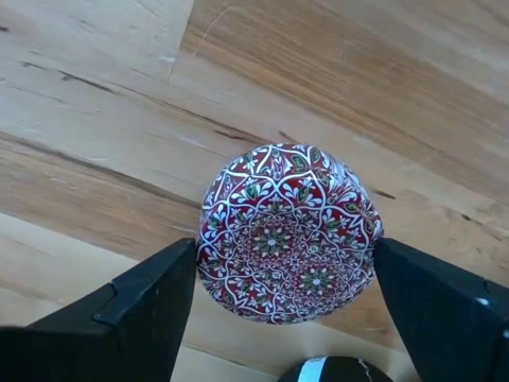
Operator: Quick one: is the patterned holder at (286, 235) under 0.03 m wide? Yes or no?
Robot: No
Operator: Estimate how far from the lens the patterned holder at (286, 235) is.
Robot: Looks like 10.4 cm.
